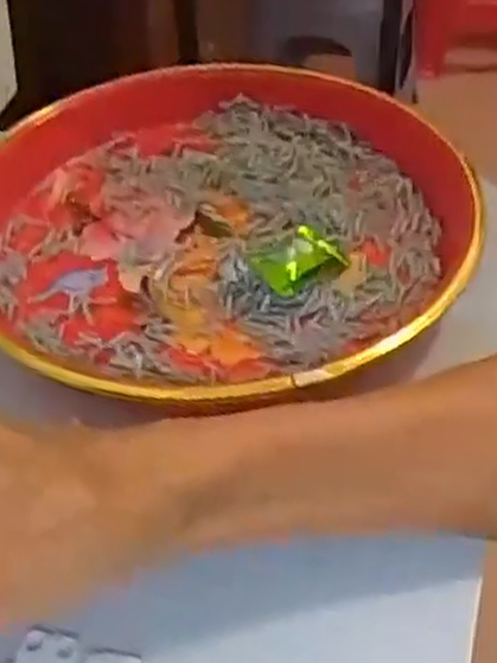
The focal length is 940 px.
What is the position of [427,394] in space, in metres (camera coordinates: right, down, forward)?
(0.054, 0.019, 0.280)

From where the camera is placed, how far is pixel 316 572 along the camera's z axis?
0.965ft

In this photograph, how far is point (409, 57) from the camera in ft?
7.043

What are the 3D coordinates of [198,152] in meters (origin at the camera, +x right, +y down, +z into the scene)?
(-0.025, -0.088, 0.460)

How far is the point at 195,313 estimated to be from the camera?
0.380 metres

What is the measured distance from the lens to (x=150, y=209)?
1.426 ft

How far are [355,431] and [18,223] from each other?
226 millimetres

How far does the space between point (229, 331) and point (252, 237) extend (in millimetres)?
60

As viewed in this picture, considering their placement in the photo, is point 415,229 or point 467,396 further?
point 415,229

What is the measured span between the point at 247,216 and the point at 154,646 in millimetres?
208

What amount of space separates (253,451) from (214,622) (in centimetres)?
6.4

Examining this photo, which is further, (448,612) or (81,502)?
(448,612)

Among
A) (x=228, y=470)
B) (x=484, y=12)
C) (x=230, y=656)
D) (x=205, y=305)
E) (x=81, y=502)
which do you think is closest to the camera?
(x=81, y=502)

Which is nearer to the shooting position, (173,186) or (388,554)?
(388,554)

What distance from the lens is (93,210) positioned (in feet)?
1.434

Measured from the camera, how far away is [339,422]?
0.267 m

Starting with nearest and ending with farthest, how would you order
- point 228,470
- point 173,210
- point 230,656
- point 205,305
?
point 228,470 → point 230,656 → point 205,305 → point 173,210

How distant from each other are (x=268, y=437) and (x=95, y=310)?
14.7cm

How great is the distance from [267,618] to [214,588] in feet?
0.062

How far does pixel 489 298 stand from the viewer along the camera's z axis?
0.397 metres

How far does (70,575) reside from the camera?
0.230 meters

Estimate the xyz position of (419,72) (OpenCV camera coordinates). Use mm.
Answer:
(404, -611, 2217)

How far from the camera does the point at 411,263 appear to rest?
394mm
